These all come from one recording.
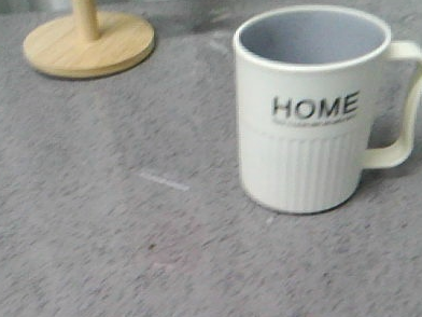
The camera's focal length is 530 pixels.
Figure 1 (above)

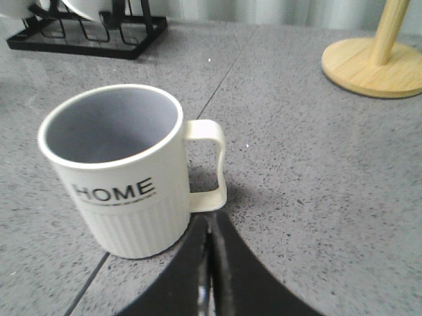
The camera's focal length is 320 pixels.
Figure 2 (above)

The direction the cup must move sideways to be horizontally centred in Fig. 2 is right.
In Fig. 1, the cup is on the right.
